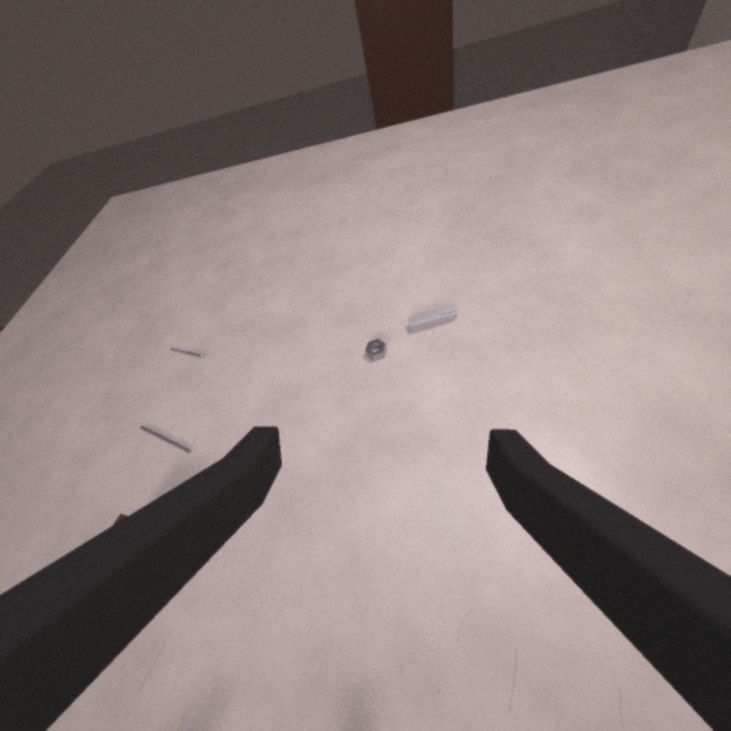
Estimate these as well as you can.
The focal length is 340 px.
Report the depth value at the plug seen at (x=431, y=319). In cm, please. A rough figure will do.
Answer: Approx. 34 centimetres
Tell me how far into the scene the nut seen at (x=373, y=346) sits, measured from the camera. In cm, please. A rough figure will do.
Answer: Approx. 35 centimetres
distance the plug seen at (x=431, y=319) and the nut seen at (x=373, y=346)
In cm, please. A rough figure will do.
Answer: Approx. 6 centimetres
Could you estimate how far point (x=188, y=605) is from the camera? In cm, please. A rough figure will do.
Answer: Approx. 25 centimetres
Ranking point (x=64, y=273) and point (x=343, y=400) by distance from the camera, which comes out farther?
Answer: Point (x=64, y=273)
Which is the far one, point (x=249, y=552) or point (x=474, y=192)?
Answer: Point (x=474, y=192)
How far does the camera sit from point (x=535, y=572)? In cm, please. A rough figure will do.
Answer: Approx. 22 centimetres
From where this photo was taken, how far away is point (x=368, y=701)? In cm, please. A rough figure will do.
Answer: Approx. 20 centimetres
